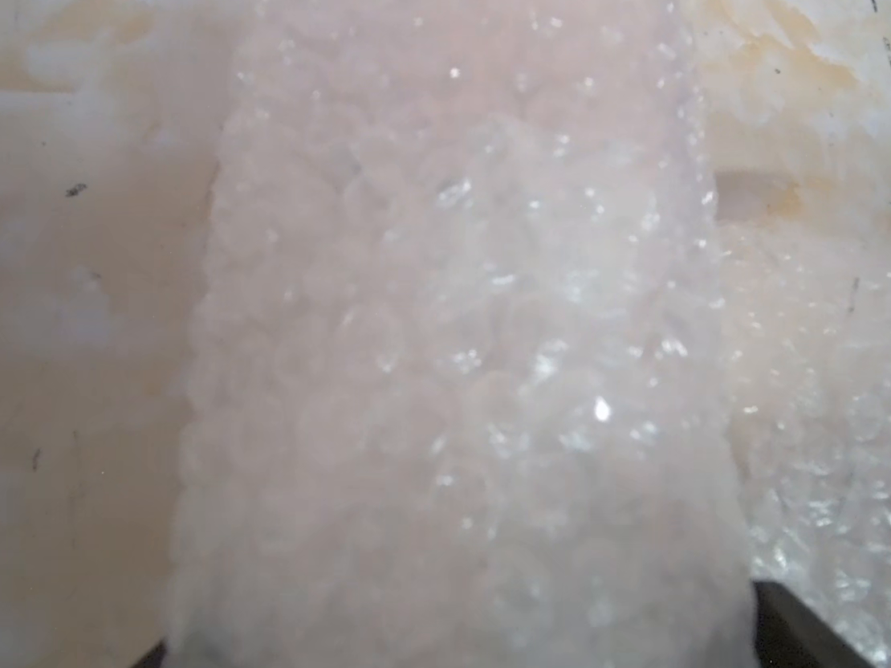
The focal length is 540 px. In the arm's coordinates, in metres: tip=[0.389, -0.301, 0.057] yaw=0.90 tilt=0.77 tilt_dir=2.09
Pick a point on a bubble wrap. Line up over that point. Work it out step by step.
Bubble wrap: at (827, 357)
Where the gripper would land: (441, 568)
Error right in the image ≈ 0.130 m
Error up in the image ≈ 0.053 m
Image right, in the arm's axes = (cos(yaw), sin(yaw)) = (cos(0.90), sin(0.90)) = (0.622, 0.783)
Image up, in the arm's axes = (-sin(yaw), cos(yaw)) = (-0.783, 0.622)
Move = error right * image right + error up * image up = 0.130 * (0.622, 0.783) + 0.053 * (-0.783, 0.622) = (0.039, 0.135) m
Goal = tip + move = (0.389, -0.301) + (0.039, 0.135) = (0.428, -0.166) m
Distance to move = sqrt(0.039^2 + 0.135^2) = 0.141 m
Lined up already (within 0.02 m)? 0.141 >= 0.02, so no
